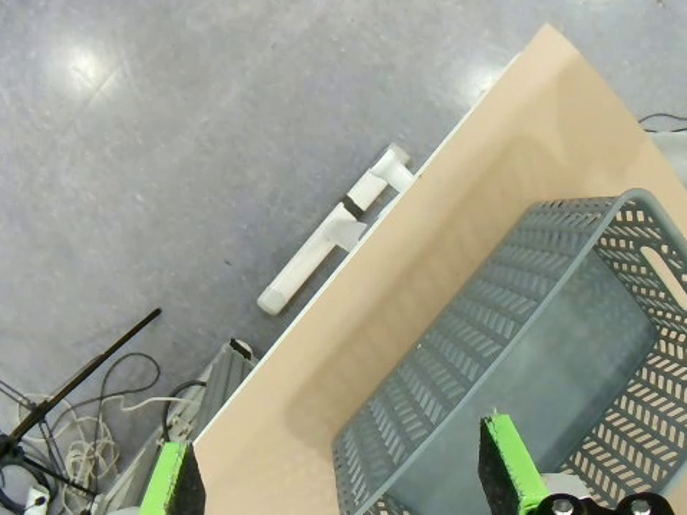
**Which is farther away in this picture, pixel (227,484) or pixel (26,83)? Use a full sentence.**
For pixel (227,484) versus pixel (26,83), the deeper object is pixel (26,83).

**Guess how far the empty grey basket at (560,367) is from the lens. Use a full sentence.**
In this image, the depth of the empty grey basket at (560,367) is roughly 43.0 centimeters.

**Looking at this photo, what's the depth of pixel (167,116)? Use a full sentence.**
The camera sees pixel (167,116) at a depth of 117.5 centimeters.

